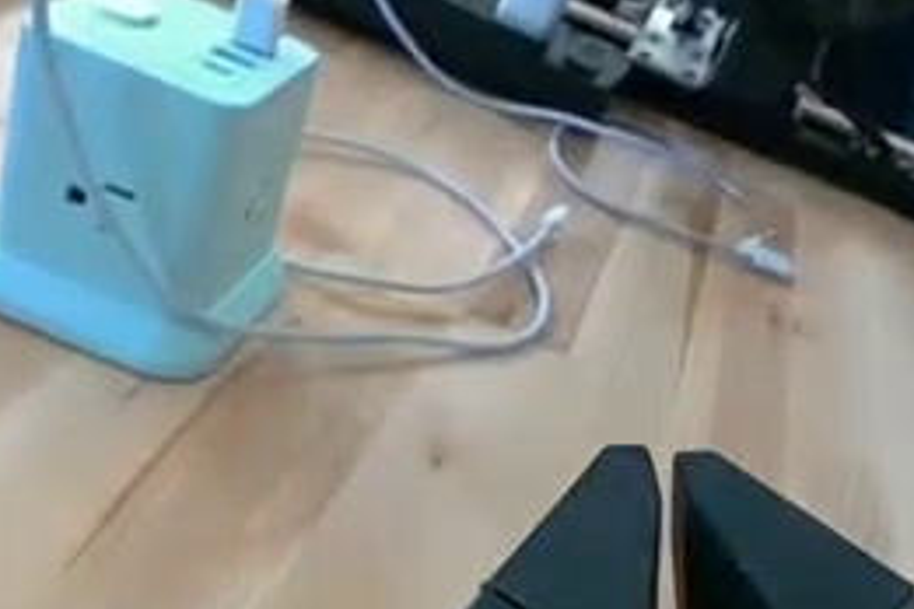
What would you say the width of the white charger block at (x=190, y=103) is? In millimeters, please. 78 mm wide.
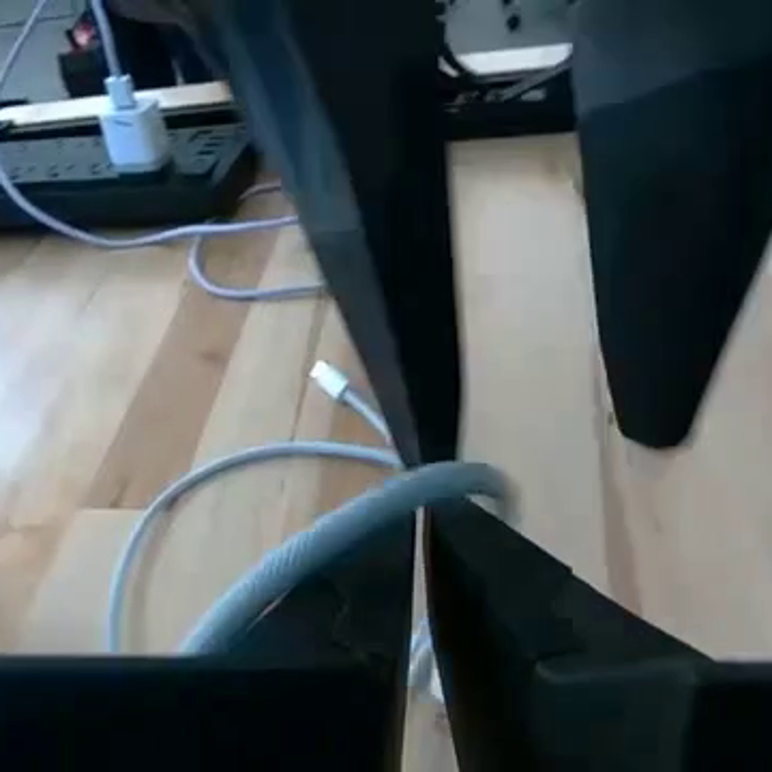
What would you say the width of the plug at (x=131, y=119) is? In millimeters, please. 37 mm wide.
